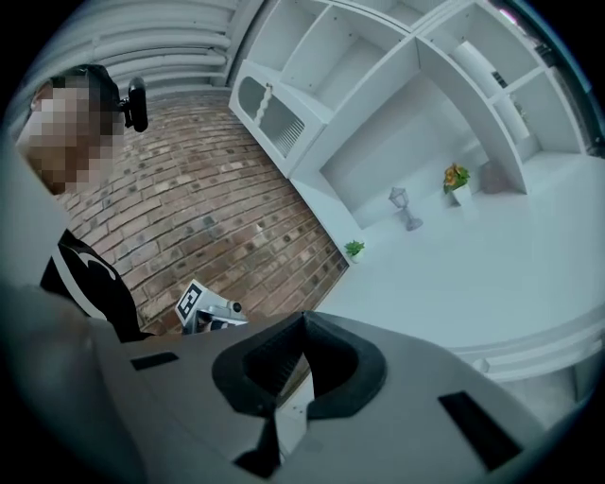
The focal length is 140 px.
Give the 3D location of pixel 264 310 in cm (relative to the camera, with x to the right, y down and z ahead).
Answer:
(-15.1, 26.5, 50.3)

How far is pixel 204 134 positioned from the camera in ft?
1.99

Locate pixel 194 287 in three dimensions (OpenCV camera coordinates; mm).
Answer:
(-178, 76, 193)

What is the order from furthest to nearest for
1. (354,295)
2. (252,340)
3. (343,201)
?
(343,201) → (354,295) → (252,340)

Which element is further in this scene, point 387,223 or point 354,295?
point 387,223

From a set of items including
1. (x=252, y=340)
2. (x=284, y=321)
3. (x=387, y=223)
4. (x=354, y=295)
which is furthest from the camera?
(x=387, y=223)

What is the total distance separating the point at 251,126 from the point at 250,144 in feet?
0.59

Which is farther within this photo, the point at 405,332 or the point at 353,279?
the point at 353,279

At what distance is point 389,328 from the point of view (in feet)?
0.75

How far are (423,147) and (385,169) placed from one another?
0.670ft

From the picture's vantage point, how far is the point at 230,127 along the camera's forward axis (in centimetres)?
72.4

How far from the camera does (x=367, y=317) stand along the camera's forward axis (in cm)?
30.1

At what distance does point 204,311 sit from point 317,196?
2.101 feet

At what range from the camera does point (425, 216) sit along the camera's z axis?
1.634ft

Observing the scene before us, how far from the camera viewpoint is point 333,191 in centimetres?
77.1

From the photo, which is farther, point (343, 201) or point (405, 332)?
point (343, 201)

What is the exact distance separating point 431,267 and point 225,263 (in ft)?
2.12

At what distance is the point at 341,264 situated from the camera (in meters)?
0.81

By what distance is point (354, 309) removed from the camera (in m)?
0.36

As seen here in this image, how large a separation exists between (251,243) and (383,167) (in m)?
0.71

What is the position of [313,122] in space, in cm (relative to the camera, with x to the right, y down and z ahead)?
(3.4, -41.6, 41.5)

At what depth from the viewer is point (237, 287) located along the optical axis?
48.3 cm

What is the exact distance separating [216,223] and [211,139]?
0.54 m
